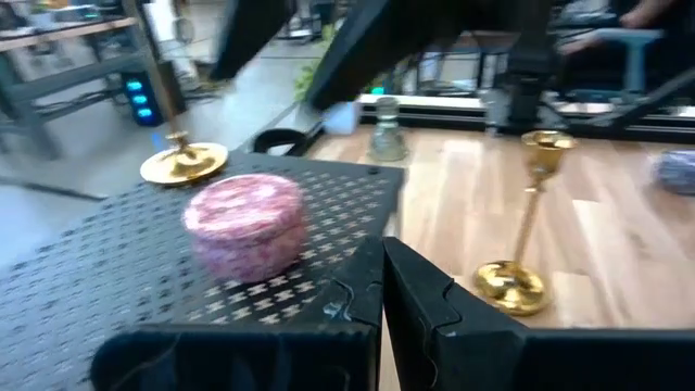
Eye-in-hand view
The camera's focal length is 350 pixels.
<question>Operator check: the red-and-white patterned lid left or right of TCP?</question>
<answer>Left</answer>
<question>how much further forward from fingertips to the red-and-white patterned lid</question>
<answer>About 7.7 cm</answer>
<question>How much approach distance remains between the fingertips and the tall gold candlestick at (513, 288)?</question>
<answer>About 19.6 cm</answer>
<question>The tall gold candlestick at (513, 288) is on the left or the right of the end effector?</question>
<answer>Right</answer>
